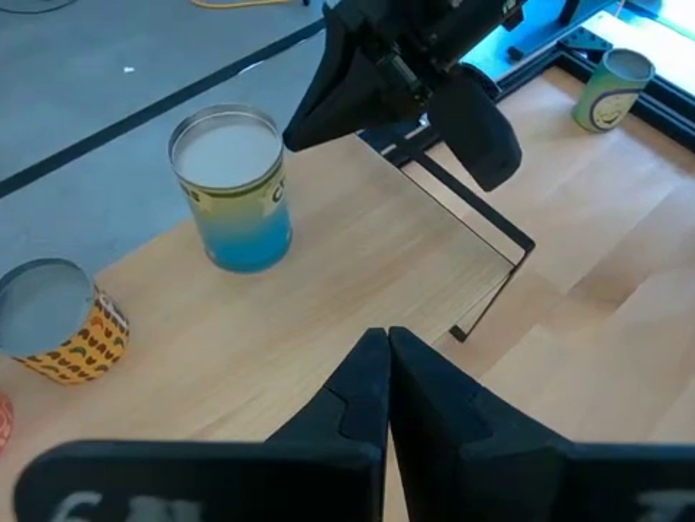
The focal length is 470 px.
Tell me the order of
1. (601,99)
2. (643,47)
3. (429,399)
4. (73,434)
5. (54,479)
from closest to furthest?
1. (54,479)
2. (429,399)
3. (73,434)
4. (601,99)
5. (643,47)

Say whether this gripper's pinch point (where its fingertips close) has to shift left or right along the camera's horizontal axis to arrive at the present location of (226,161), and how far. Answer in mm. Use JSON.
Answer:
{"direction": "left", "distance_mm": 79}

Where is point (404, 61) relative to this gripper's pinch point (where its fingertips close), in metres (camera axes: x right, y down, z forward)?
(0.022, -0.125, 0.139)

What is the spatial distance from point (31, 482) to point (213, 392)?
0.278 m

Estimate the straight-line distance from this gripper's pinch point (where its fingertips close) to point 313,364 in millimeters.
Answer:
209

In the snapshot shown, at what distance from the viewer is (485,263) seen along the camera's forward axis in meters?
0.356

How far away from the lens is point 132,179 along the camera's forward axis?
65.01 inches

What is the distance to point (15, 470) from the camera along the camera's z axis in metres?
0.268

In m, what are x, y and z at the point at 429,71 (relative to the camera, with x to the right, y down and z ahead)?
(0.043, -0.100, 0.250)

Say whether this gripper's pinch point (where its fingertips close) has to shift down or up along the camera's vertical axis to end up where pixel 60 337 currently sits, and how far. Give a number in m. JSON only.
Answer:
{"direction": "down", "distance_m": 0.022}

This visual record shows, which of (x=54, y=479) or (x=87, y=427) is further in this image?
(x=87, y=427)

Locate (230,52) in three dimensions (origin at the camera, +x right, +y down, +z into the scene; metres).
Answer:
(-0.516, -0.917, 2.059)

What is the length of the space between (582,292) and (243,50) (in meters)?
1.965

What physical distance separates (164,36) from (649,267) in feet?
7.222

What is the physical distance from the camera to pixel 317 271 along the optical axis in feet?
1.135

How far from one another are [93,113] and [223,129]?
185.8cm

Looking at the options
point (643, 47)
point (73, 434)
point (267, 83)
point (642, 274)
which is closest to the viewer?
point (73, 434)

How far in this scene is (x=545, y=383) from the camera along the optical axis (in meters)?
0.462

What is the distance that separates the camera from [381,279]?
0.346m

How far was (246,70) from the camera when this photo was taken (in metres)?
2.004

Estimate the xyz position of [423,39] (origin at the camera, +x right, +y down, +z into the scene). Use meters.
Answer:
(0.039, -0.114, 0.242)

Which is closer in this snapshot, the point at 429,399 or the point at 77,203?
the point at 429,399

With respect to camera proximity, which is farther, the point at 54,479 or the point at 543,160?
the point at 543,160

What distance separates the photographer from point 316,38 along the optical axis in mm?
2138

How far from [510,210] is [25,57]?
89.53 inches

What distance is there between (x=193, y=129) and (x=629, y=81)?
1.804 feet

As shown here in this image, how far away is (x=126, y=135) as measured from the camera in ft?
5.777
